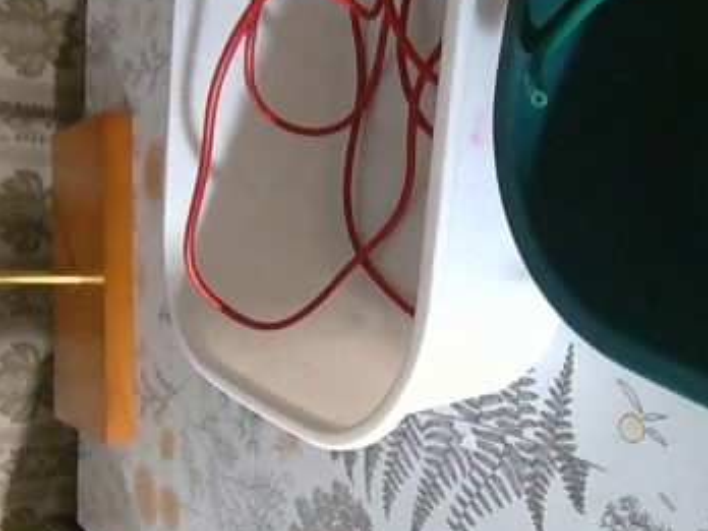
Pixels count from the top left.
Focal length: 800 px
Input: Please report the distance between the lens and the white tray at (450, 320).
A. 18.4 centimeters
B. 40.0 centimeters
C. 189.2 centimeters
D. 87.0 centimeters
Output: A. 18.4 centimeters
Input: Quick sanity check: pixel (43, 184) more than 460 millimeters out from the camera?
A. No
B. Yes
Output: B. Yes
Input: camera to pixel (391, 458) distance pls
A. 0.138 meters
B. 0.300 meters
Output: B. 0.300 meters
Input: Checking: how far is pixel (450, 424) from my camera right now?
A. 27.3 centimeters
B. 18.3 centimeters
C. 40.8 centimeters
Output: A. 27.3 centimeters
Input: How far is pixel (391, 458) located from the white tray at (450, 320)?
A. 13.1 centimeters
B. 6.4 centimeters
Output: A. 13.1 centimeters
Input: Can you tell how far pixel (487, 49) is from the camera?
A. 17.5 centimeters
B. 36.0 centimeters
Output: A. 17.5 centimeters
